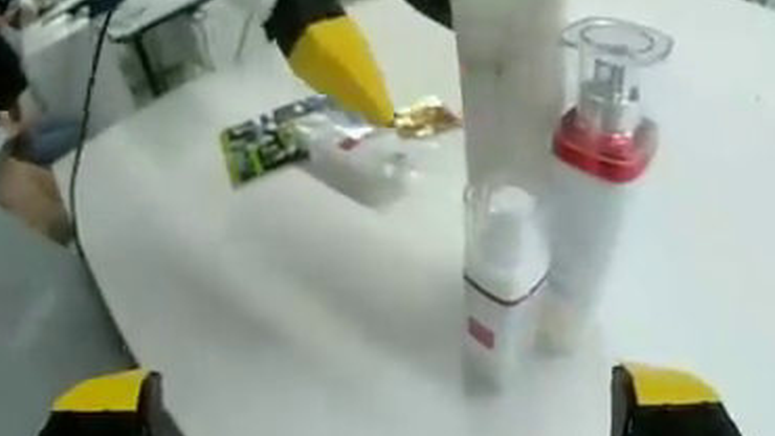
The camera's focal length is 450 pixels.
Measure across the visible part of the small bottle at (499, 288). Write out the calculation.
True size ≈ 3.0 cm
Edges: (466, 288), (542, 290)
Apparent size = √((542 - 466)² + (290 - 288)²) = 76 px
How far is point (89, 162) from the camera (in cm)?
48.7
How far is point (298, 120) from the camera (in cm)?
46.5
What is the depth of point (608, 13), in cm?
64.2
